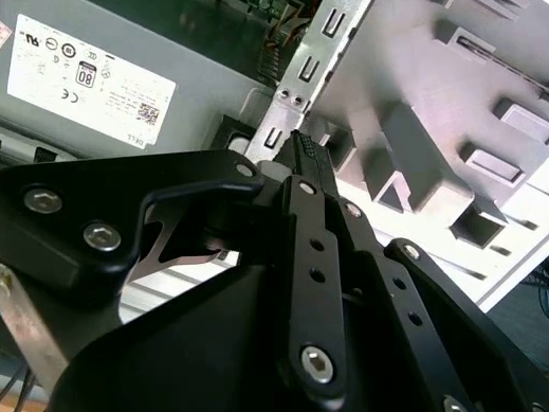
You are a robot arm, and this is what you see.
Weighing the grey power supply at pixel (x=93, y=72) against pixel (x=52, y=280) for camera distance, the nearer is pixel (x=52, y=280).
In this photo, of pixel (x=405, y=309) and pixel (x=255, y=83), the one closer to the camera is pixel (x=405, y=309).
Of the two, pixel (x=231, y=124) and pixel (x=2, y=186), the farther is pixel (x=231, y=124).
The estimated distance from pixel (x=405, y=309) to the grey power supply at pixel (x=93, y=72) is 183 mm.
